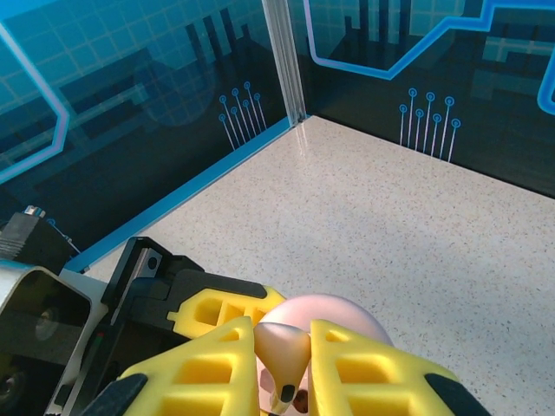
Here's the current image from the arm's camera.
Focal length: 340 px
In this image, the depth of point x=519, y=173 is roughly 23 in.
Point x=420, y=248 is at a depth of 22 in.
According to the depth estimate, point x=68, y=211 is 27 in from the camera.
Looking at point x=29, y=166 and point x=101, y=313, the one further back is point x=29, y=166.
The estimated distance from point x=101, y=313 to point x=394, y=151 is 27 in.
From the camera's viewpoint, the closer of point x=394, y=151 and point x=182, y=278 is point x=182, y=278.
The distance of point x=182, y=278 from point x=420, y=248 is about 19 in.
